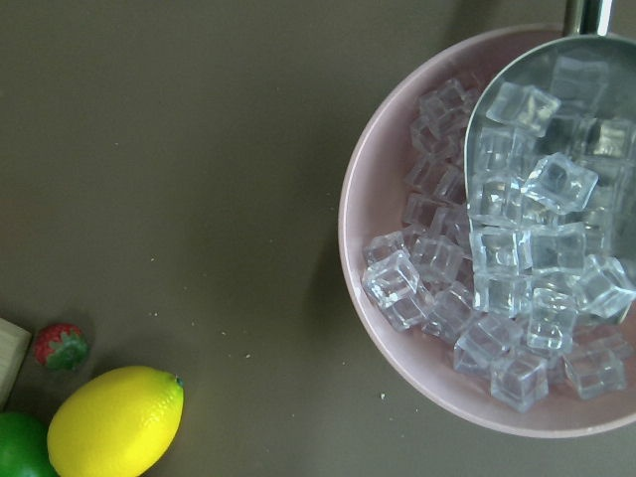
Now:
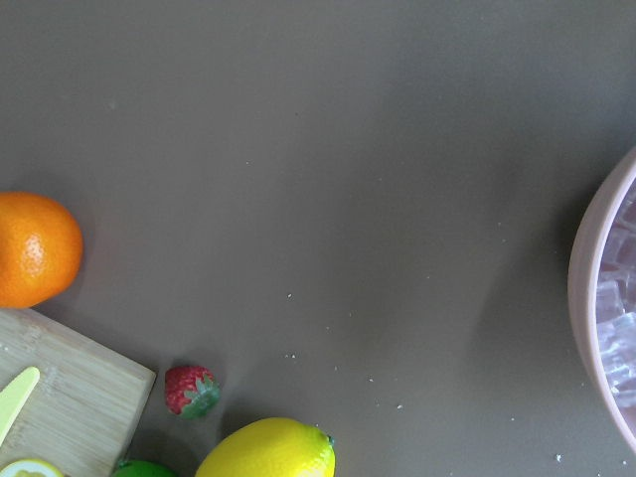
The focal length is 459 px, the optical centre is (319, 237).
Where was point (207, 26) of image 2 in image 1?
[83, 26]
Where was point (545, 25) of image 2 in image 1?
[361, 30]
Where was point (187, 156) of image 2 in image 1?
[64, 138]
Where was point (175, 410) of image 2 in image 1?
[41, 360]
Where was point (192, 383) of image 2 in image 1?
[57, 335]
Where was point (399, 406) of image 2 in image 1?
[248, 356]
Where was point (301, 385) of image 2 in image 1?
[162, 339]
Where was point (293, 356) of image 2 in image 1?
[155, 314]
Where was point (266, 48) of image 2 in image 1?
[134, 45]
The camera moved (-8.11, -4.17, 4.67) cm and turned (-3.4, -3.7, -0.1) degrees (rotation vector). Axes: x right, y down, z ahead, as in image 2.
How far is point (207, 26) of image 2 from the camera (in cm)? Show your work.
Match in image 1: (83, 26)
Lens distortion: small
With the camera's turn undone = (83, 26) rotated by (3.4, 3.7, 0.1) degrees = (113, -1)
Parallax in x = 113 - 207 = -94 px
Pixels from centre = 113 - 319 = -206 px
Depth = (focal length × move right - pixels from centre × move ahead) / parallax = (459 × (-8.11) - (-206) × 4.67) / (-94) = (-3722.49 - (-962.02)) / (-94) = -2760.47 / (-94) = 29.4 cm
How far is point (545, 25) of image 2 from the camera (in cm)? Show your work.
Match in image 1: (361, 30)
Lens distortion: small
With the camera's turn undone = (361, 30) rotated by (3.4, 3.7, 0.1) degrees = (393, -6)
Parallax in x = 393 - 545 = -152 px
Pixels from centre = 393 - 319 = 74 px
Depth = (focal length × move right - pixels from centre × move ahead) / parallax = (459 × (-8.11) - 74 × 4.67) / (-152) = (-3722.49 - 345.58) / (-152) = -4068.07 / (-152) = 26.8 cm
